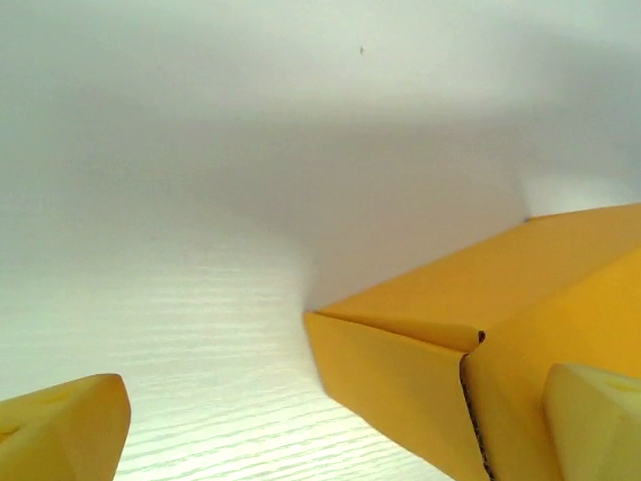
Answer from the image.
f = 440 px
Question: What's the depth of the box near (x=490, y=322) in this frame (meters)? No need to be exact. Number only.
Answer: 0.10

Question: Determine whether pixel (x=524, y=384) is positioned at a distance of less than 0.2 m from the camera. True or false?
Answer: true

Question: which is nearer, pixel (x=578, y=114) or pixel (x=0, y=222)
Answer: pixel (x=0, y=222)

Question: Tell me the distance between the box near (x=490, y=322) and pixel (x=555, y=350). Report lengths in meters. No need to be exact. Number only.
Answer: 0.02

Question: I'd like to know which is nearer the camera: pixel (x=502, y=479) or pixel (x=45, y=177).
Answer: pixel (x=502, y=479)

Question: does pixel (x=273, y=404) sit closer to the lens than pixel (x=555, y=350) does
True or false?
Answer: false

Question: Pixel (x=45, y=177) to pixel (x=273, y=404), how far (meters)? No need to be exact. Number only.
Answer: 0.12

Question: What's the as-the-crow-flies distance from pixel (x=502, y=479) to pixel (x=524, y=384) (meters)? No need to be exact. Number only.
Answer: 0.02

